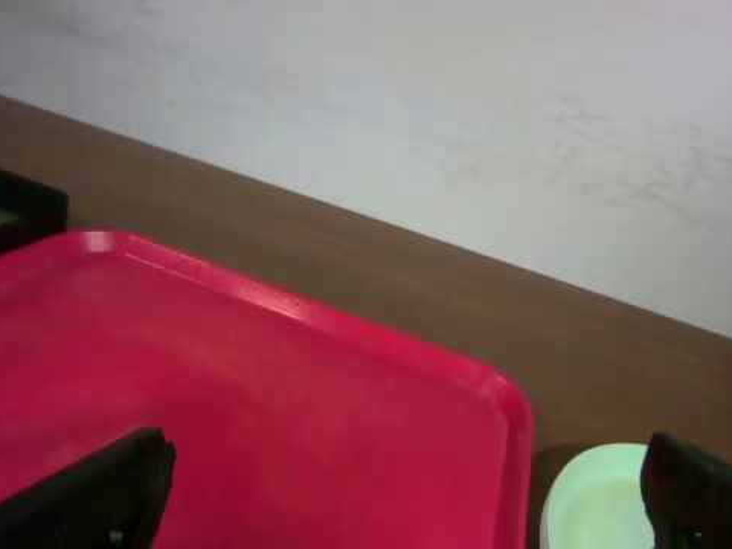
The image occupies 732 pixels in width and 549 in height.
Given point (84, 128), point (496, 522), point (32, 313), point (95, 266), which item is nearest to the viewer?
point (496, 522)

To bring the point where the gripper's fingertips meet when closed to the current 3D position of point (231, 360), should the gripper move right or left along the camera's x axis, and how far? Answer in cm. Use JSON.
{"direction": "left", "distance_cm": 10.3}

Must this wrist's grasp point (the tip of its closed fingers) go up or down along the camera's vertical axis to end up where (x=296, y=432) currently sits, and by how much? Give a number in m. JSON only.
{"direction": "down", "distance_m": 0.064}

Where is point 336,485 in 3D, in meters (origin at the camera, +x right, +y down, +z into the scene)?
(-0.017, 0.121, 0.286)

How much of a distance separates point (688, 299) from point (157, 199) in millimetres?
628

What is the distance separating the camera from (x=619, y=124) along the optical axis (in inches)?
20.20

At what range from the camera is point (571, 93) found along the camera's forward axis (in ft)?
1.702

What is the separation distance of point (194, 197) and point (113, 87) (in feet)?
0.838

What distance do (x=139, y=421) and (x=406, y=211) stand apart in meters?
0.420

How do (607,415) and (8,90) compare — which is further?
(8,90)

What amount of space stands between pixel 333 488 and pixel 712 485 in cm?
24.2

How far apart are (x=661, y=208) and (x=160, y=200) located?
562mm

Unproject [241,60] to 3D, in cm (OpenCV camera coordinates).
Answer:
(-15.6, -27.1, 63.5)

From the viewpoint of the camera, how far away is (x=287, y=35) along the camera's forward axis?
23.74 inches

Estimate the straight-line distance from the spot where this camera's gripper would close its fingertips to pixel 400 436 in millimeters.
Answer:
244

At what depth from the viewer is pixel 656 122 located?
0.500 m

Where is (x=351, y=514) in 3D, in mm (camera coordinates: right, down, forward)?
(-7, 131, 271)

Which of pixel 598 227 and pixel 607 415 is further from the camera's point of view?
pixel 598 227

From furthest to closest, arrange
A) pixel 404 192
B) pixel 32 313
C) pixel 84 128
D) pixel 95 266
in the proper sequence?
1. pixel 84 128
2. pixel 404 192
3. pixel 95 266
4. pixel 32 313

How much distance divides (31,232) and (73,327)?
0.106 metres

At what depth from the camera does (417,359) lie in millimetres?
394

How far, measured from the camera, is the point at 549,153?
21.64 inches

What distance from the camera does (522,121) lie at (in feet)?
1.795

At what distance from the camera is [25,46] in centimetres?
73.5

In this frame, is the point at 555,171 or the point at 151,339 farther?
the point at 555,171

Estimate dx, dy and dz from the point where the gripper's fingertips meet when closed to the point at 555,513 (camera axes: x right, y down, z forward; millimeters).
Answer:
(101, 101, 178)

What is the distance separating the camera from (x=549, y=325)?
498 millimetres
